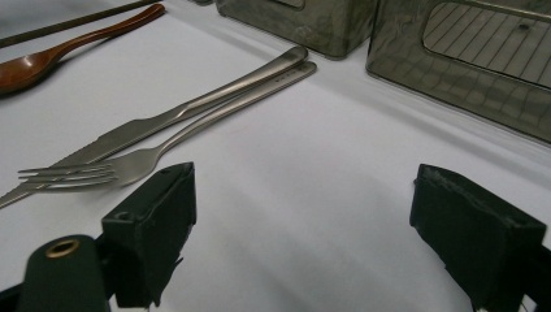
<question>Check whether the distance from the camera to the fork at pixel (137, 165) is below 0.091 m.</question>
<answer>No.</answer>
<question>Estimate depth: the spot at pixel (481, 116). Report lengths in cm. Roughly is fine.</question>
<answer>17</answer>
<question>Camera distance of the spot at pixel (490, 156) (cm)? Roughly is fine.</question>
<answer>15</answer>
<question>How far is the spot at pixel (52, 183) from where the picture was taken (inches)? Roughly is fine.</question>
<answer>6</answer>
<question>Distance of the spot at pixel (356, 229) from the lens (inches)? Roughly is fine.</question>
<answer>5</answer>
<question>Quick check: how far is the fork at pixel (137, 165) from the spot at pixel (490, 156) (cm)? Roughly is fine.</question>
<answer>20</answer>
